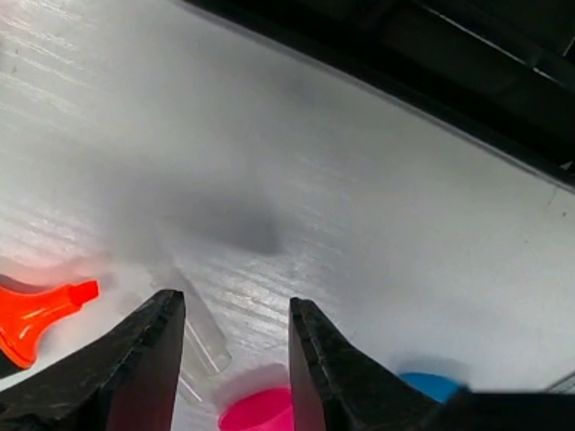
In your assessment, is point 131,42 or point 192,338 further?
point 192,338

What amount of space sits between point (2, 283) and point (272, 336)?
0.079 metres

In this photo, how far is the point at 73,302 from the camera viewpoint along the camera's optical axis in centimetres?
14.8

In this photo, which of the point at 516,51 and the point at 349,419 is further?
the point at 516,51

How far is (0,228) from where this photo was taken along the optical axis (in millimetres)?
149

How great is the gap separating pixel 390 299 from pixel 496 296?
1.40 inches

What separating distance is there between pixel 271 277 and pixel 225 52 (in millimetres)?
64

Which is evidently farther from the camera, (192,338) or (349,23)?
(192,338)

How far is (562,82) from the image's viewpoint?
0.385 ft

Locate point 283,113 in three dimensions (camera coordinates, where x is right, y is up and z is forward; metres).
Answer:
(-0.001, 0.026, 0.153)

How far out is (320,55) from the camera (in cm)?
11.9

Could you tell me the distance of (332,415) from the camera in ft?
0.242

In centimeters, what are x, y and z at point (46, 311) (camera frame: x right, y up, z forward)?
(-6.2, -2.5, 14.7)

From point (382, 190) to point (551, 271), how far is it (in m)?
0.065

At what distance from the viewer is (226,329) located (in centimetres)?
17.2

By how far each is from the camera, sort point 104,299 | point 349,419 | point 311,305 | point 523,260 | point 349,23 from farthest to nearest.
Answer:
1. point 523,260
2. point 104,299
3. point 311,305
4. point 349,23
5. point 349,419

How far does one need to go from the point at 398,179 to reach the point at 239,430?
3.43 inches

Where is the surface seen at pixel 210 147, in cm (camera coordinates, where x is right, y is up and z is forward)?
(-2.0, 1.8, 15.3)

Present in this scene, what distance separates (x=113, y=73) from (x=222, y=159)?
34 millimetres

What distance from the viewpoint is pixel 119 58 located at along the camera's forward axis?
14.1cm

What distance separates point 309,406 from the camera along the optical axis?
9.1cm

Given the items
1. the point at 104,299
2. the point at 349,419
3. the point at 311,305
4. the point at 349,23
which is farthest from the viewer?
the point at 104,299

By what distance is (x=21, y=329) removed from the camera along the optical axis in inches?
5.71
